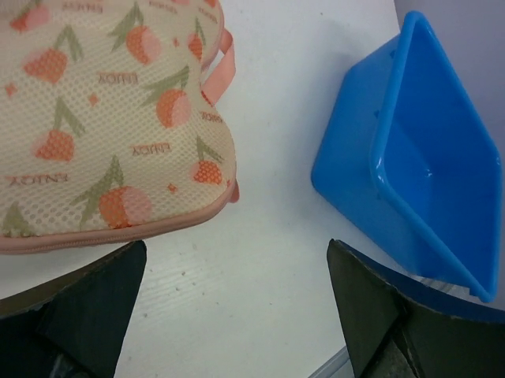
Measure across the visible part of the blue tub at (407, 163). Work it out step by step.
Actual size ≈ 40.1 cm
Edge pixels: (352, 69), (474, 295)
Apparent size = √((474 - 352)² + (295 - 69)²) = 257 px
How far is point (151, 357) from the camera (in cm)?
27.6
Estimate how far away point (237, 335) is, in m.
0.334
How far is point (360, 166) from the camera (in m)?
0.348
